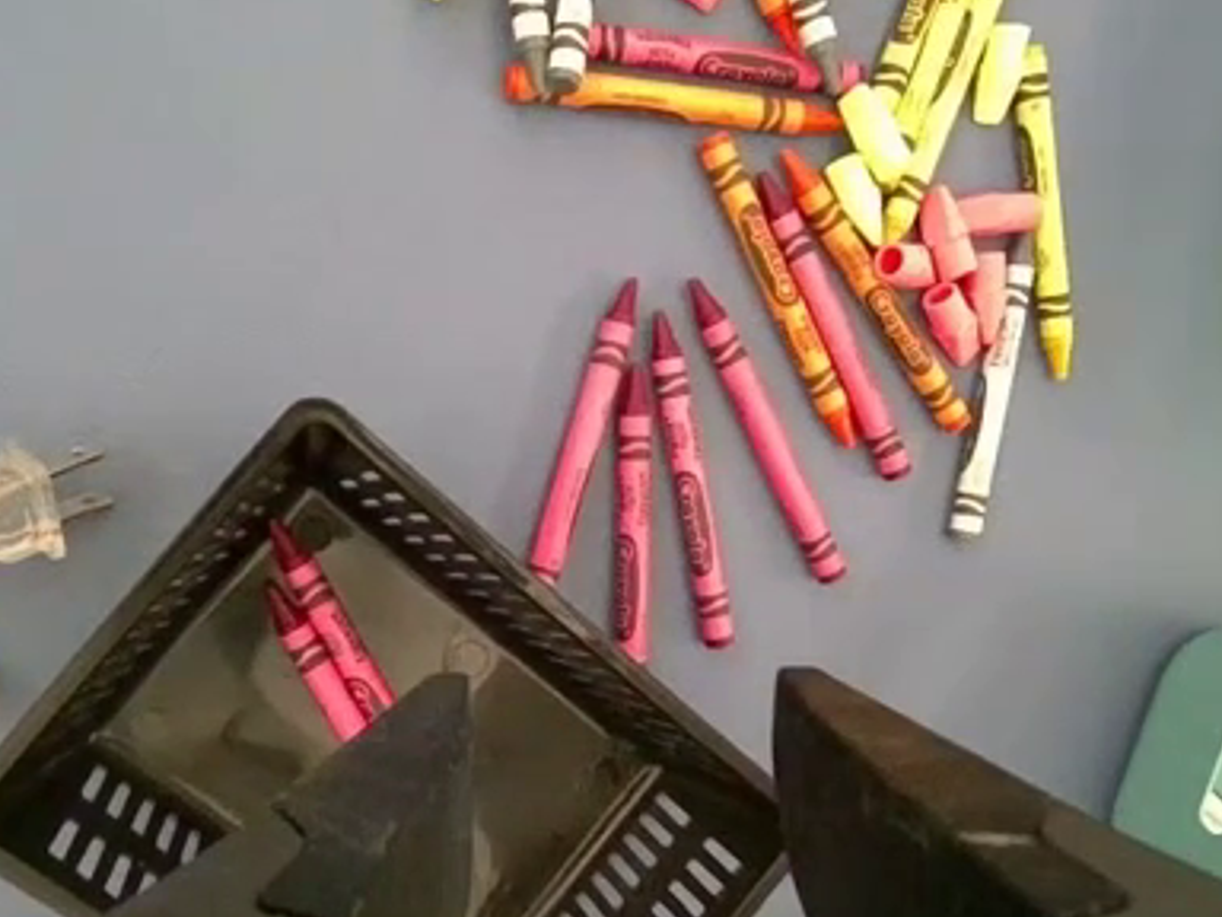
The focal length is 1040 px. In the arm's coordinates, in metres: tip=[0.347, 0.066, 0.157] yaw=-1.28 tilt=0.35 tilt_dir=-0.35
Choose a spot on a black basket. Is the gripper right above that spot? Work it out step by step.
Black basket: pixel (144, 756)
Spot straight below the gripper: (426, 586)
Offset right in the image ≈ -0.069 m
Offset up in the image ≈ -0.042 m
Image right, in the arm's axes = (cos(yaw), sin(yaw)) = (cos(-1.28), sin(-1.28)) = (0.287, -0.958)
Image up, in the arm's axes = (-sin(yaw), cos(yaw)) = (0.958, 0.287)
Move = offset right × image right + offset up × image up = -0.069 × (0.287, -0.958) + (-0.042) × (0.958, 0.287) = (-0.060, 0.054) m
Goal = tip + move = (0.347, 0.066) + (-0.060, 0.054) = (0.287, 0.120) m
Distance to move = √((-0.060)² + 0.054²) = 0.081 m
Lined up (within 0.02 m)? 0.081 ≥ 0.02, so no
